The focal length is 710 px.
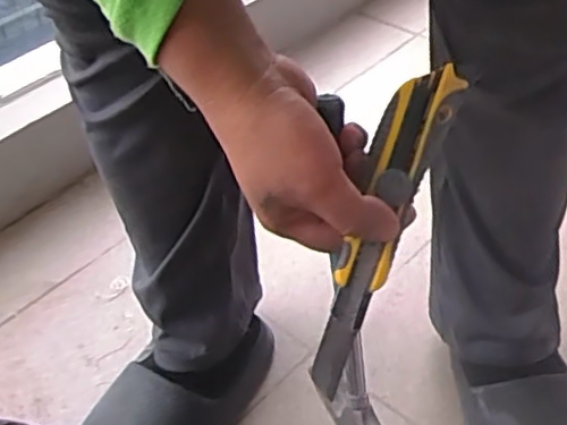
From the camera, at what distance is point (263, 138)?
37.7cm

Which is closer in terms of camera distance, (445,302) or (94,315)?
(445,302)

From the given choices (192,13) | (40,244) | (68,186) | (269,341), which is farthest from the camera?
(68,186)

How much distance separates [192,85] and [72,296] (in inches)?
21.26

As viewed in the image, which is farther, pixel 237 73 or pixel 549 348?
pixel 549 348

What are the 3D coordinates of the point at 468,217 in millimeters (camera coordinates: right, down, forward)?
(153, 4, 585)

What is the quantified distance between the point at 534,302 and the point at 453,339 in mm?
82

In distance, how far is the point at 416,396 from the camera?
0.72m

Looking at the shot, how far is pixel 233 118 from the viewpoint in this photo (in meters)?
0.38

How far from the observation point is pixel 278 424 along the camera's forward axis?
0.70m

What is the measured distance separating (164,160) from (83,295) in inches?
14.41

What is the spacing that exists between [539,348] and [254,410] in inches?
11.03

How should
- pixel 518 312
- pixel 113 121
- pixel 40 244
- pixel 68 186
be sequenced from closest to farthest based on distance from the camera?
1. pixel 113 121
2. pixel 518 312
3. pixel 40 244
4. pixel 68 186

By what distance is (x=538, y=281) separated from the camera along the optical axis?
0.60 meters

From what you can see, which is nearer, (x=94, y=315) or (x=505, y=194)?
(x=505, y=194)

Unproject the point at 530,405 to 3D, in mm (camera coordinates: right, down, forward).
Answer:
(211, 165, 609)

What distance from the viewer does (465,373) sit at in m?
0.66

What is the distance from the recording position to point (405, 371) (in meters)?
0.74

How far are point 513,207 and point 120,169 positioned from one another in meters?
0.32

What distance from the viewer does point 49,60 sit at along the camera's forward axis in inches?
38.37

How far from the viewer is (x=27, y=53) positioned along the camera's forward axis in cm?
92.4

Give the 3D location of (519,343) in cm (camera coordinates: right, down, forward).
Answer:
(20.6, 11.4, 61.9)

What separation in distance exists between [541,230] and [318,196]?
0.915 feet
